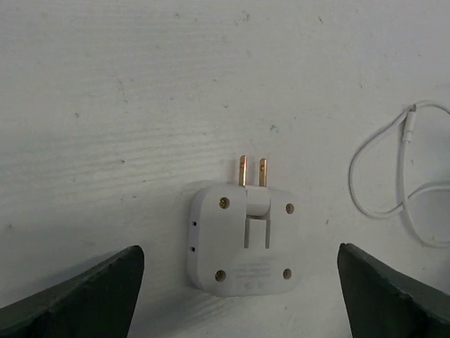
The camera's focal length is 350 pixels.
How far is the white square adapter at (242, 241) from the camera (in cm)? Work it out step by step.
Physical span ≈ 7.3 cm
Opposite edges: (241, 158), (244, 295)
Span in the image = sqrt((244 - 241)^2 + (295 - 158)^2) = 137 px
Distance from the camera = focal length * physical span / span in the image = 350 * 7.3 / 137 = 18.6 cm
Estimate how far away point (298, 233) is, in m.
0.195
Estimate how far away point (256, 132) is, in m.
0.204
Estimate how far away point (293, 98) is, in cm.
22.0
